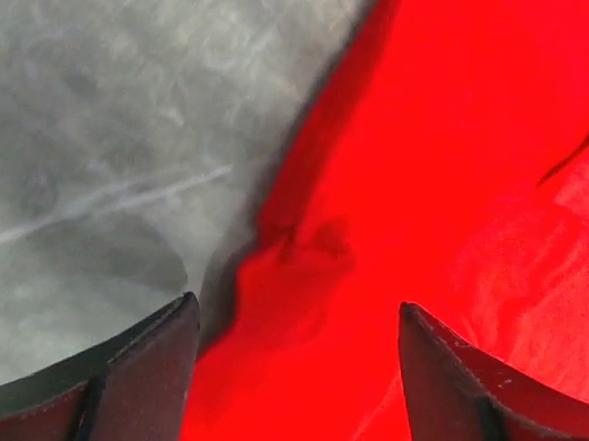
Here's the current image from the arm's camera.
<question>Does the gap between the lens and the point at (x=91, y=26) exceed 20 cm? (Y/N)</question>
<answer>N.</answer>
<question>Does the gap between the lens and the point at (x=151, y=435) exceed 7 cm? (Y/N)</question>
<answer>Y.</answer>
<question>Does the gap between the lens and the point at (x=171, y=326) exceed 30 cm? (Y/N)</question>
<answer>N.</answer>
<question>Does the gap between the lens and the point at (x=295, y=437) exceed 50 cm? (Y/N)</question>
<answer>N.</answer>
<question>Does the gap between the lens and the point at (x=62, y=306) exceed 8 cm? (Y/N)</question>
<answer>Y.</answer>
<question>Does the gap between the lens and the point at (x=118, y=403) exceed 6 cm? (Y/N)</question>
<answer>Y.</answer>
